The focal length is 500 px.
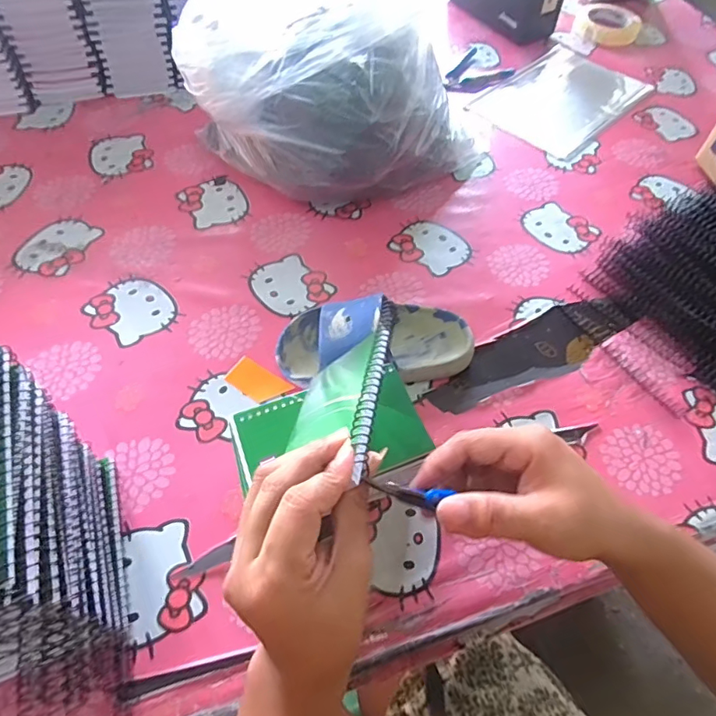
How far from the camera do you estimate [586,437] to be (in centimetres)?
43.0

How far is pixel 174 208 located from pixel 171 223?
0.95 inches

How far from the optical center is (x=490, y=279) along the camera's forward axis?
53.2 centimetres

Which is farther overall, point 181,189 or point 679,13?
point 679,13

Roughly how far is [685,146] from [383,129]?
0.447m

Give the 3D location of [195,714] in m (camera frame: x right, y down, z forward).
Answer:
(-0.103, 0.227, 0.333)

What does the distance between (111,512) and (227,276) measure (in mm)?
248

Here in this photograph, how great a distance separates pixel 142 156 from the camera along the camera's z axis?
2.073 ft

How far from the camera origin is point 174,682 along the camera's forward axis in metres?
0.341

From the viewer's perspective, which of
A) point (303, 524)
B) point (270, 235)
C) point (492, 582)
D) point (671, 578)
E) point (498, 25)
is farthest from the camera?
point (498, 25)

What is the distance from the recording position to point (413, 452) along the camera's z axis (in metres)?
0.364

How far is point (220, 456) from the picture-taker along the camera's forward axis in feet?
1.407

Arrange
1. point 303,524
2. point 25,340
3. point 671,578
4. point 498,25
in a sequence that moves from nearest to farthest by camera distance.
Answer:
point 303,524 < point 671,578 < point 25,340 < point 498,25

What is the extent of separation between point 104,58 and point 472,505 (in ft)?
2.401

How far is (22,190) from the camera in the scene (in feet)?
1.958

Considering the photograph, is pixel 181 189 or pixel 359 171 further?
pixel 181 189

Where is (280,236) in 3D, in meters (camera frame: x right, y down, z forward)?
(-0.086, -0.136, 0.562)

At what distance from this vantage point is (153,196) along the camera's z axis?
1.948ft

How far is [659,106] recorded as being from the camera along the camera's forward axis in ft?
2.379

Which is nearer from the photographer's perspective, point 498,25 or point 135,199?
point 135,199

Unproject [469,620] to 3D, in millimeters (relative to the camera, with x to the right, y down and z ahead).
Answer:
(79, 185, 359)

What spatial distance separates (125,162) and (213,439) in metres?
0.400

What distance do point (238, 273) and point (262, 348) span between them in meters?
0.100
